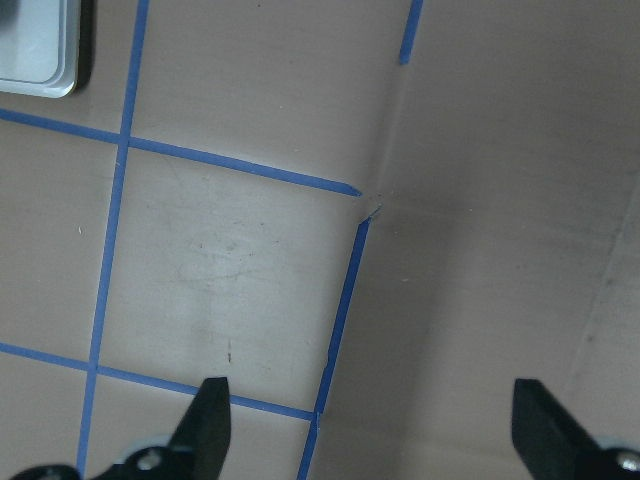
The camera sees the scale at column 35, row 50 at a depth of 0.39 metres.
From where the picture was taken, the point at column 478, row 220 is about 0.44 metres away.
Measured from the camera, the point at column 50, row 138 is 0.44 metres away.
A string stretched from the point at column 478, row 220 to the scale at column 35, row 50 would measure 0.42 metres.
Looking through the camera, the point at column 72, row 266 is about 0.46 metres away.
